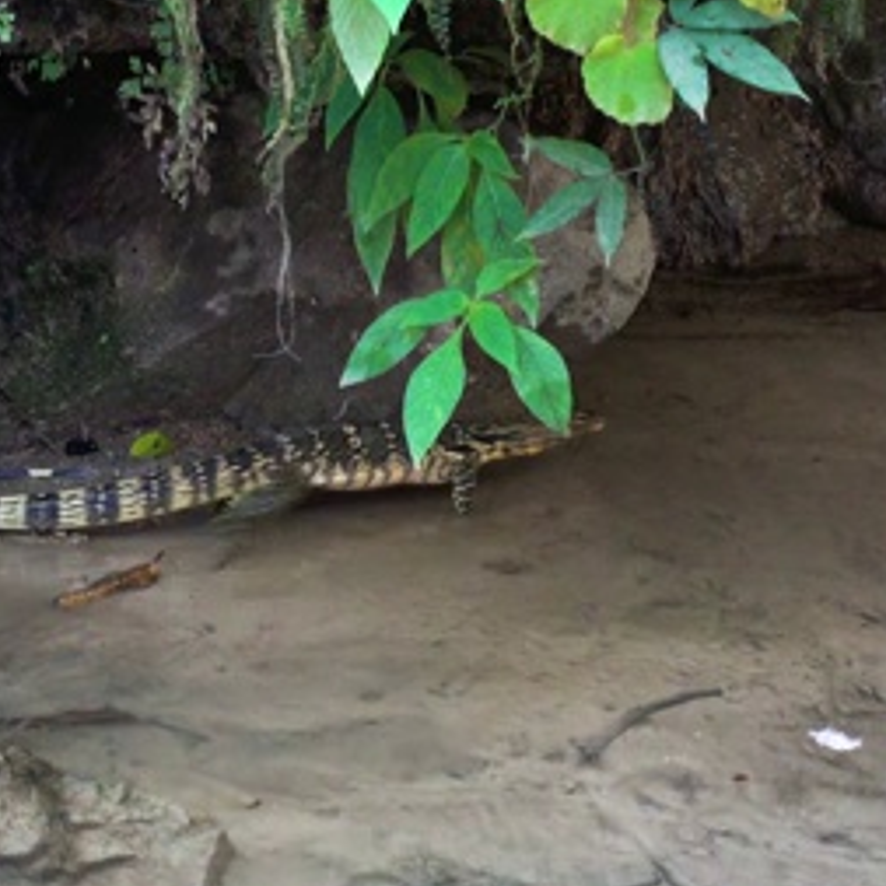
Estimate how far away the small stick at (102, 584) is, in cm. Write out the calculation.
Edges: (56, 606), (162, 566)
Real size ≈ 31.6 cm
Size in the image = √((162 − 56)² + (606 − 566)²) = 113 px
Focal length ≈ 1940 px
Depth = focal length × real size / size in the image = 1940 × 31.6 / 113 = 542.5 cm
